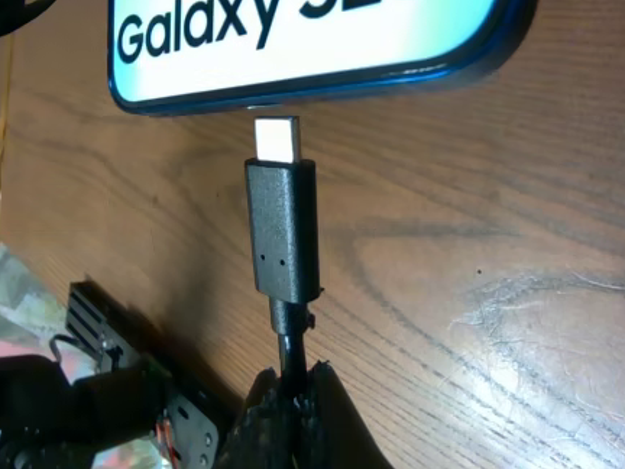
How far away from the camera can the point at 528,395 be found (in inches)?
9.21

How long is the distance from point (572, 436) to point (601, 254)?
8.5 centimetres

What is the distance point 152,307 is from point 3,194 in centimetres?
48.2

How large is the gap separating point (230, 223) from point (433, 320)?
0.182 metres

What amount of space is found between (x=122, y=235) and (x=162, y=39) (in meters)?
0.448

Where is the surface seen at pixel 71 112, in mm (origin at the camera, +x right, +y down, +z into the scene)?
(-302, -154, 569)

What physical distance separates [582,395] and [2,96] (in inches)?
34.77

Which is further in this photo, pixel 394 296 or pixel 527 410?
pixel 394 296

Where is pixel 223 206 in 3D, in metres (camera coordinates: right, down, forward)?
(-0.073, -0.023, 0.381)

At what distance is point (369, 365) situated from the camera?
0.960 feet

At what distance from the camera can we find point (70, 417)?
330 mm

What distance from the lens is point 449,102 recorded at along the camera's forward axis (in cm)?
25.9

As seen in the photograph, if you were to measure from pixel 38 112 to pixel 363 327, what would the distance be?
592 millimetres

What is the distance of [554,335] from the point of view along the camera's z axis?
227 millimetres

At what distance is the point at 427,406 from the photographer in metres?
0.268

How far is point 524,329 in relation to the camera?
0.235 meters

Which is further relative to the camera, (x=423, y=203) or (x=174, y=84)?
(x=423, y=203)

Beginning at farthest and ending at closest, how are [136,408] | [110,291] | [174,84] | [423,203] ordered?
1. [110,291]
2. [136,408]
3. [423,203]
4. [174,84]

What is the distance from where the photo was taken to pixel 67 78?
0.577 metres

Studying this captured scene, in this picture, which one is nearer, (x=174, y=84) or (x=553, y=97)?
(x=174, y=84)

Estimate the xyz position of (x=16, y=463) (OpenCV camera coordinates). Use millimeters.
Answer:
(-192, 149, 290)

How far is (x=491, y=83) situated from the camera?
245 millimetres

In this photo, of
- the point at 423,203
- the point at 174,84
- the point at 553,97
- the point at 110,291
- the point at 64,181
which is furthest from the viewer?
the point at 64,181
